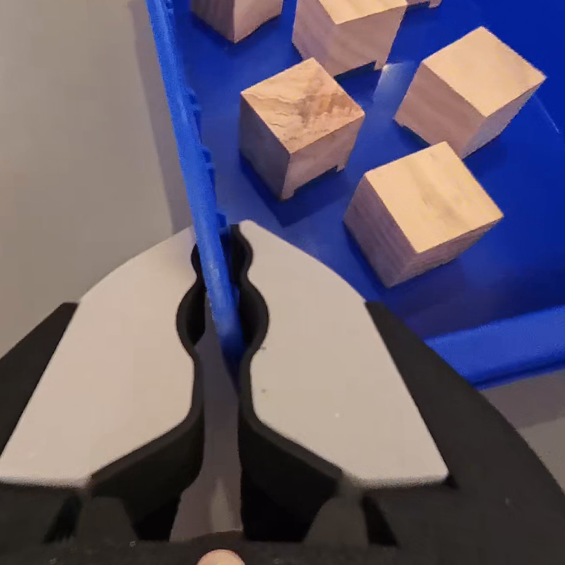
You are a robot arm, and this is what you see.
camera-to-spot at pixel (427, 40) minus camera-to-spot at pixel (547, 328)?
Around 11.7 cm
I want to know how far the spot at pixel (541, 395) is from the camera.
Around 20.5 cm
The spot at pixel (81, 60) or the spot at pixel (78, 469), which one's closer?
The spot at pixel (78, 469)
Ranking the spot at pixel (451, 340) and the spot at pixel (278, 19) by distance from the camera, which comes out farther?
The spot at pixel (278, 19)
